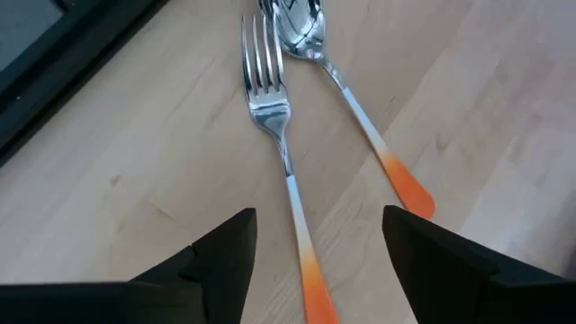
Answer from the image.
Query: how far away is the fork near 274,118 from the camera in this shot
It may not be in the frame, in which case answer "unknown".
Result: About 17.5 centimetres.
